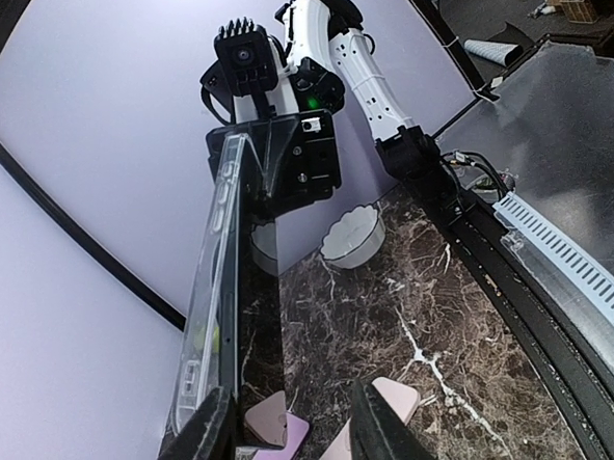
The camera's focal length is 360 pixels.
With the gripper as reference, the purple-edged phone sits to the right.
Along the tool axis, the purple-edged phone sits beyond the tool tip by 8.1 inches.
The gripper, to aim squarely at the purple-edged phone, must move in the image down.
